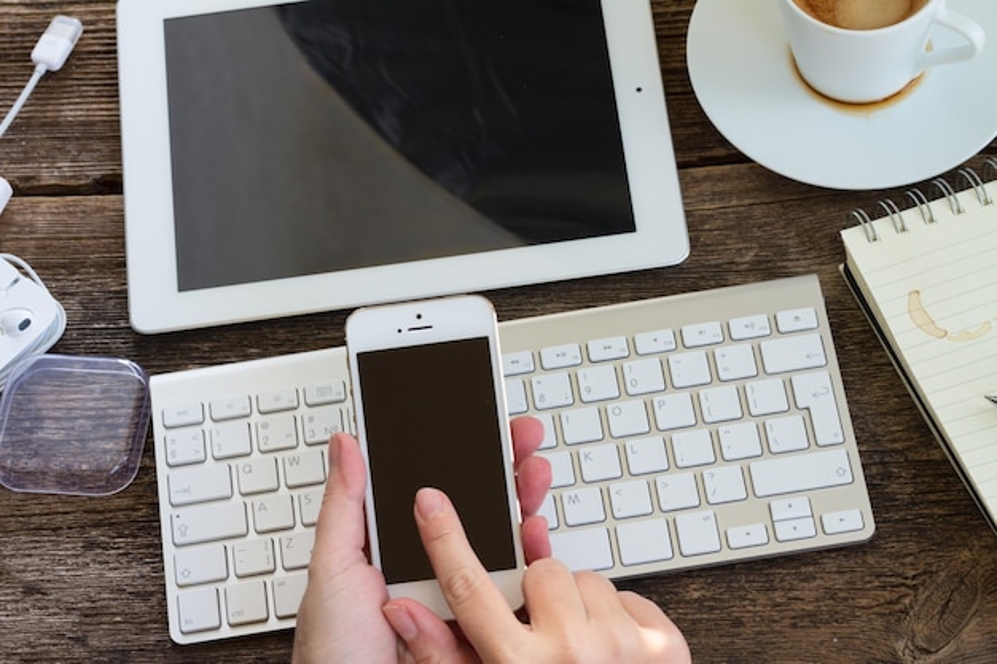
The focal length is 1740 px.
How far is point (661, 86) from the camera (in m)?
0.751
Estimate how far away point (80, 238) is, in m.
0.762
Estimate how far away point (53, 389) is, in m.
0.751
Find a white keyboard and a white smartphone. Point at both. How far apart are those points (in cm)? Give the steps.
White keyboard: at (610, 417), depth ≈ 71.0 cm
White smartphone: at (435, 437), depth ≈ 66.6 cm
Difference across the image ≈ 7.0 cm
Depth difference = 71.0 − 66.6 = 4.4 cm
Total distance = √(difference across the image² + depth difference²) = √(7.0² + 4.4²) = 8.3 cm
